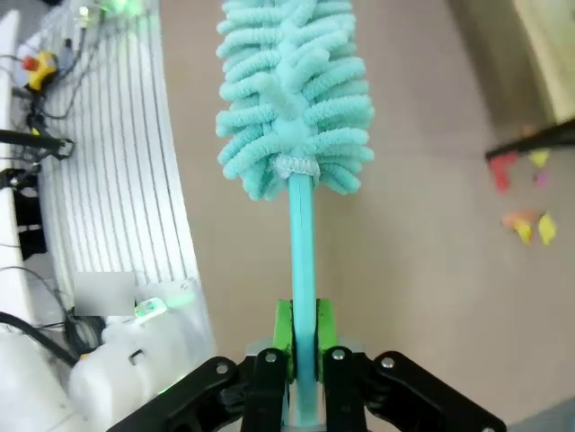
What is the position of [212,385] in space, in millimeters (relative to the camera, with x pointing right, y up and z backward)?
(-20, -49, -91)

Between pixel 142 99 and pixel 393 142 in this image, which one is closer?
pixel 393 142

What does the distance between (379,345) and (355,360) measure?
0.999 feet

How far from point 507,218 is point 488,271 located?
0.214ft

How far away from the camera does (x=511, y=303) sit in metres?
0.31

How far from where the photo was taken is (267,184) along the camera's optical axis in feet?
0.50

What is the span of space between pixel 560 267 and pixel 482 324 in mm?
125

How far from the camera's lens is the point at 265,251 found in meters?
0.41

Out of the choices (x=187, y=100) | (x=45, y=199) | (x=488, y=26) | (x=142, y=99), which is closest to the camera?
(x=488, y=26)

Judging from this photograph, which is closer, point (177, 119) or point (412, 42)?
point (412, 42)

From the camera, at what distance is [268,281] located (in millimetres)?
412

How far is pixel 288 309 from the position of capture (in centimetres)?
13.7

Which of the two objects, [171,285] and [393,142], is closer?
[393,142]

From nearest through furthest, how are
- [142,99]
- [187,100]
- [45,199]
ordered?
[187,100]
[142,99]
[45,199]

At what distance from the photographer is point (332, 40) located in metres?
0.13

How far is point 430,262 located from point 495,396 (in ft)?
0.70

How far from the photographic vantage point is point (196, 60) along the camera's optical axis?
417 mm

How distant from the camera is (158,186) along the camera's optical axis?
615 millimetres

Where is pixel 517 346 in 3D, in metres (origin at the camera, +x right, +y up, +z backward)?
(0.298, -0.152, -0.311)

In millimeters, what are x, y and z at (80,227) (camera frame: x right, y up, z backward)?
(-472, -5, -688)

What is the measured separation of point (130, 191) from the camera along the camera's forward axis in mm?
637

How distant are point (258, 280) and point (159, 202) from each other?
1.023 feet

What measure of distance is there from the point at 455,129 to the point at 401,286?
192mm
